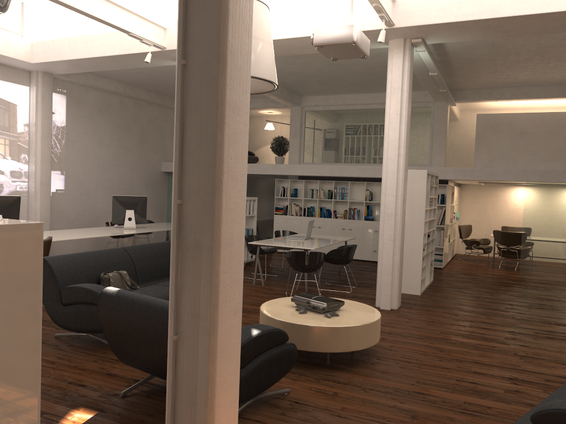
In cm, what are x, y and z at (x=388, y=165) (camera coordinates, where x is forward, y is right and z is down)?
(907, 196, -85)

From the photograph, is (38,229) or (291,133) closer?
(38,229)

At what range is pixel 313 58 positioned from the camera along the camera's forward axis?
38.6 ft

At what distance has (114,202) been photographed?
12.9 metres

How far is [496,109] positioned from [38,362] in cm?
1780

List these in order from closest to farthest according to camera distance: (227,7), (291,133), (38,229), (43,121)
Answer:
(38,229), (227,7), (43,121), (291,133)

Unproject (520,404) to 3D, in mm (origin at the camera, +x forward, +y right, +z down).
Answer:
(5190, 2514, 2040)

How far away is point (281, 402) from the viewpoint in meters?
4.99

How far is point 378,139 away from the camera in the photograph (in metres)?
15.8

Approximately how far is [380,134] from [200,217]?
43.3 feet

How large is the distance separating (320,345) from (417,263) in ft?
17.6

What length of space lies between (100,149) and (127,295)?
11.8 m

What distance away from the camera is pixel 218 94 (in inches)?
128

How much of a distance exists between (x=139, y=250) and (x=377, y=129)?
9.89m

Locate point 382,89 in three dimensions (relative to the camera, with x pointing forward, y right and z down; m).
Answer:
(14.99, 3.03, -3.75)

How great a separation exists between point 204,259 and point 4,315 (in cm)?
122

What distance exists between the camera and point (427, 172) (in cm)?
1051

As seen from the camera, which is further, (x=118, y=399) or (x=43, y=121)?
(x=43, y=121)

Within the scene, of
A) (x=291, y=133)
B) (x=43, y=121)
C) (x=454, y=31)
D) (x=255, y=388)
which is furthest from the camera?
(x=291, y=133)

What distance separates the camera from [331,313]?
20.5 ft

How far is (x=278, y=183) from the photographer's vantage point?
1683 centimetres

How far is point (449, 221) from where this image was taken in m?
15.4
